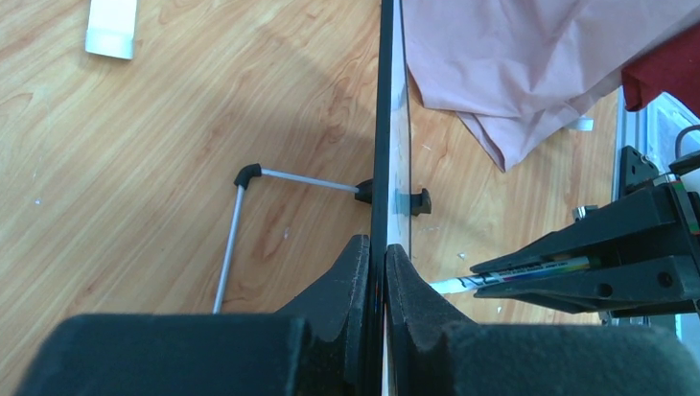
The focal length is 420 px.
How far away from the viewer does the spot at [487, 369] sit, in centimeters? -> 3.0cm, roughly.
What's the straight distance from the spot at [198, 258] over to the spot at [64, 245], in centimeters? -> That's roughly 8.0cm.
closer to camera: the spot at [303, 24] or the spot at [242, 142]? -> It looks like the spot at [242, 142] is nearer.
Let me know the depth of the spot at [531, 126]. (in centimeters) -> About 47.5cm.
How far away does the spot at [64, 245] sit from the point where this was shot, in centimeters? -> About 27.5cm.
